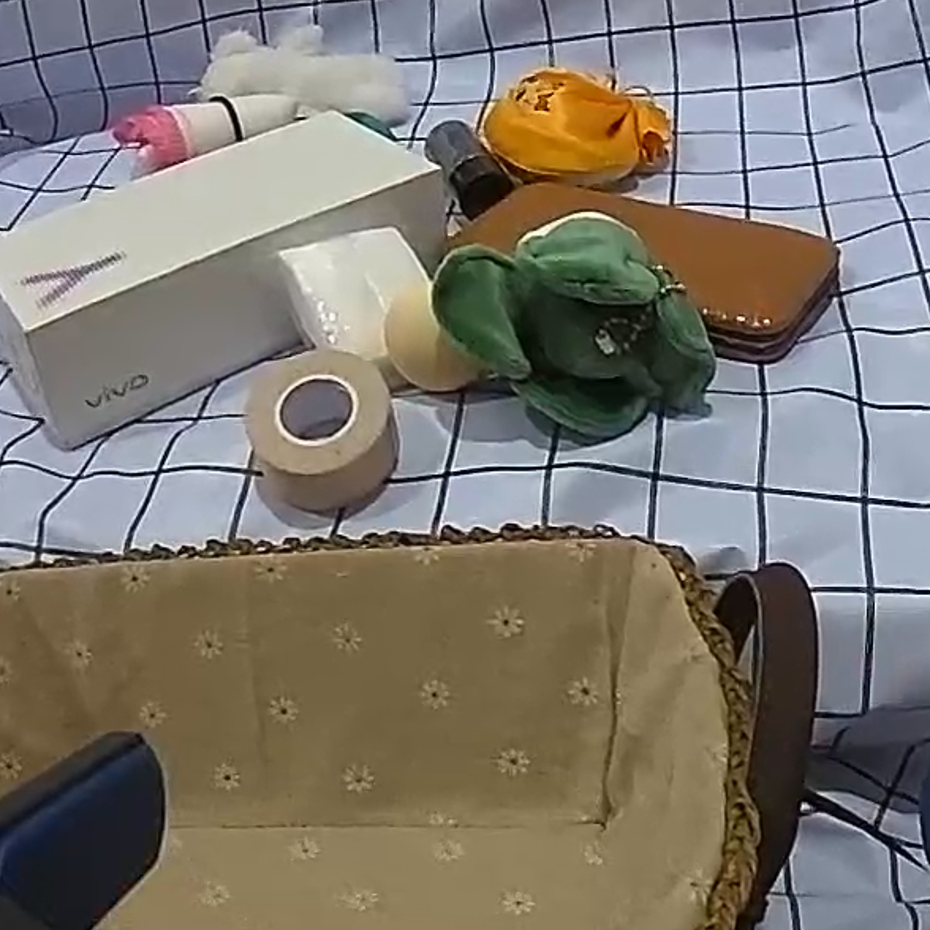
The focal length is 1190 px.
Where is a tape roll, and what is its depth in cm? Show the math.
Location: (326, 445)
Edges: (321, 350), (321, 511)
Apparent size = 511 − 350 = 161 px
Actual size ≈ 5.2 cm
Depth = focal length × actual size ÷ apparent size = 1190 × 5.2 ÷ 161 = 38.4 cm
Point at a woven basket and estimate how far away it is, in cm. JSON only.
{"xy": [484, 794], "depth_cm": 35.1}
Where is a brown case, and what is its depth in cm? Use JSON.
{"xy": [756, 280], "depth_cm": 42.8}
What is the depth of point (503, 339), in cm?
36.3
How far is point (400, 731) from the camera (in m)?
0.350
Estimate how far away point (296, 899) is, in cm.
32.2
